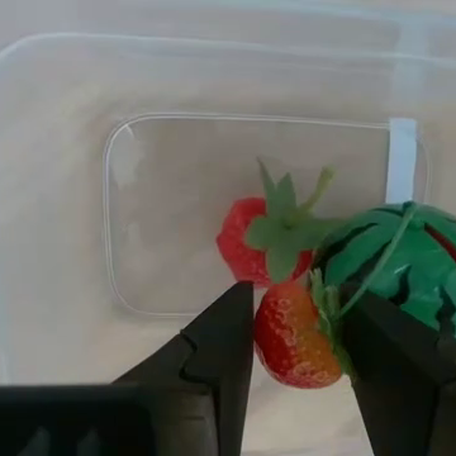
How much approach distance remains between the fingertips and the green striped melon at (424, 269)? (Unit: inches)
0.3 in.
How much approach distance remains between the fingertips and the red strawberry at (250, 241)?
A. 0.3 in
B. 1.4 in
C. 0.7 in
B.
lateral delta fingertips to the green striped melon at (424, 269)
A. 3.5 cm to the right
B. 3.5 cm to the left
A.
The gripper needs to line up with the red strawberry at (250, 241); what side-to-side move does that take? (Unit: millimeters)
15 mm to the left.
